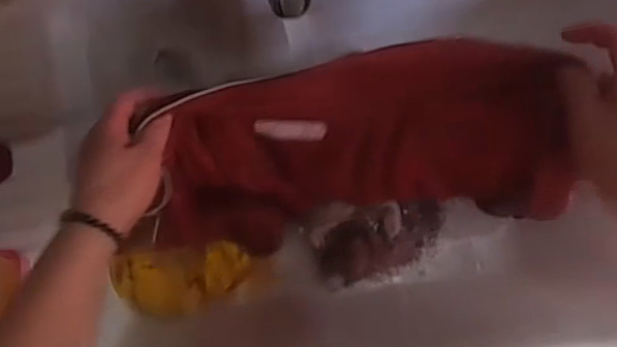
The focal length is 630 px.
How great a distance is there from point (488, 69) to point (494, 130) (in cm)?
5.1

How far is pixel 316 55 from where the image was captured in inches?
25.60

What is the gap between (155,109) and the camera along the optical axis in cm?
47.6

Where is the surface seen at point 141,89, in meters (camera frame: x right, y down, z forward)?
(-0.177, -0.089, 0.640)

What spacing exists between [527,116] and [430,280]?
19.8 centimetres

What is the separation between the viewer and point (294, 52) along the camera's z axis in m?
0.643

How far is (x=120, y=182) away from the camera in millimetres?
410

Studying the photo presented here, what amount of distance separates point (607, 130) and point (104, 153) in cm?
32.2

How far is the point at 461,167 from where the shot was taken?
1.826 ft

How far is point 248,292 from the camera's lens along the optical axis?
2.055ft

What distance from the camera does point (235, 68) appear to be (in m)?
0.643

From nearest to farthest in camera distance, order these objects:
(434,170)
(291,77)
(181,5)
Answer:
(291,77) < (434,170) < (181,5)

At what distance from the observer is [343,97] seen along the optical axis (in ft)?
1.721

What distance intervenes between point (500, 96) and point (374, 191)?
0.458 feet

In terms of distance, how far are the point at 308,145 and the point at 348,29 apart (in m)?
0.152

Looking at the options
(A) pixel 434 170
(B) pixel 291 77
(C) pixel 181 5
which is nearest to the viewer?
(B) pixel 291 77

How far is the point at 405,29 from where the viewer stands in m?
0.639

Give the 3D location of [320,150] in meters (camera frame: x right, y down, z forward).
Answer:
(0.008, -0.020, 0.556)

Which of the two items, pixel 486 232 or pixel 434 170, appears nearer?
pixel 434 170

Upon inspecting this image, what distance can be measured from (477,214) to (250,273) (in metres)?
0.222

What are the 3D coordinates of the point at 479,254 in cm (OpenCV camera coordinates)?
(15.4, 7.7, 62.7)

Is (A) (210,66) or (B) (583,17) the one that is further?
(A) (210,66)

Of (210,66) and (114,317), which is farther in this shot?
(210,66)
